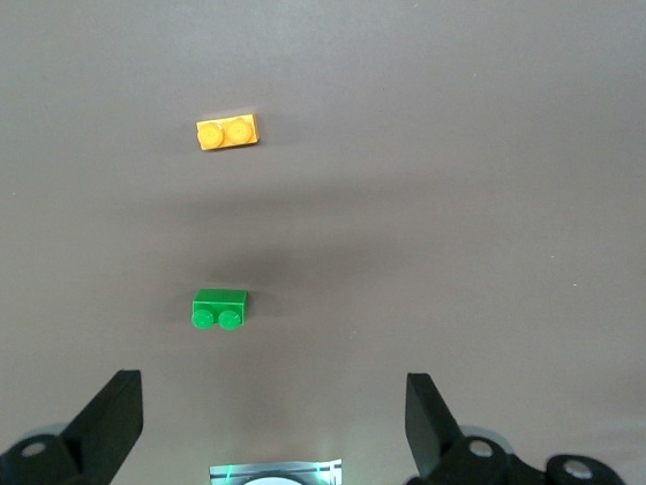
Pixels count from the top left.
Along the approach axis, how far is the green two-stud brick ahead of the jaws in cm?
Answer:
roughly 36.7 centimeters
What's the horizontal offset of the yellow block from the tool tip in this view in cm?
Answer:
left by 7.4 centimeters
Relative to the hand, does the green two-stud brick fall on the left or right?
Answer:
left
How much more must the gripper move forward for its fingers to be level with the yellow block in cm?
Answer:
roughly 33.2 centimeters
